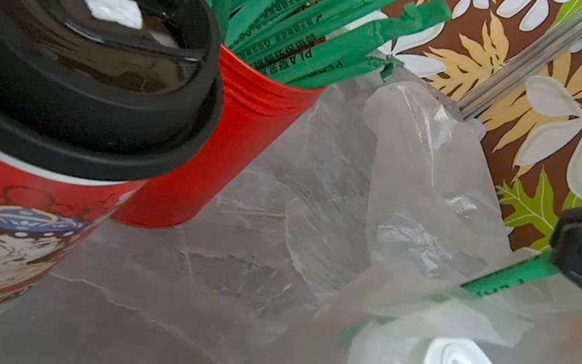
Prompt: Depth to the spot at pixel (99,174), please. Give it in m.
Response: 0.141m.

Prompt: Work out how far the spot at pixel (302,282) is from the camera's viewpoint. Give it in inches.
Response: 15.5in.

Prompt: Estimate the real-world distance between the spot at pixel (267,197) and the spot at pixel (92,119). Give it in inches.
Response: 11.2in.

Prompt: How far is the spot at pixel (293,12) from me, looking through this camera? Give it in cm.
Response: 29.1cm.

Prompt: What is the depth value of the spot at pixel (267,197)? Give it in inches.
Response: 16.4in.

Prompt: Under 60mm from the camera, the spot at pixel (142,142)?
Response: No.

